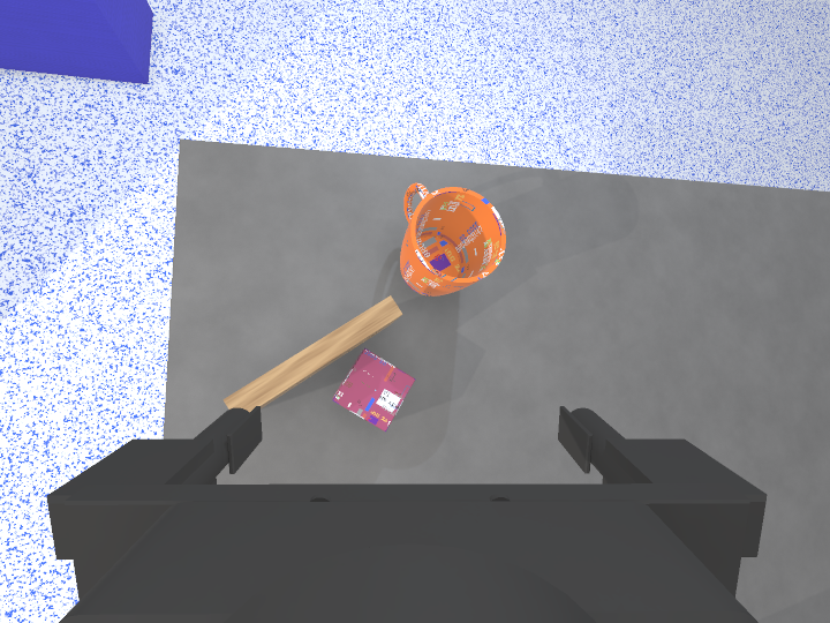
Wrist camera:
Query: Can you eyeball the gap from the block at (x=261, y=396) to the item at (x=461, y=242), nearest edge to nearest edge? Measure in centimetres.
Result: 4.0
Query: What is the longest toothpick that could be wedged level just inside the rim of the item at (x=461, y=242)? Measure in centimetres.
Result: 9.0
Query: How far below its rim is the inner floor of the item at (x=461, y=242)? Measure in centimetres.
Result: 10.6
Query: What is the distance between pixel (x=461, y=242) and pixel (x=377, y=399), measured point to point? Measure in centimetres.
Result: 21.5
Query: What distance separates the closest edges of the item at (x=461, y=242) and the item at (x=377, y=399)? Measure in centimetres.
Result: 9.1
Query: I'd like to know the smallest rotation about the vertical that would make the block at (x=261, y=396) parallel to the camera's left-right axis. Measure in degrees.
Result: 34
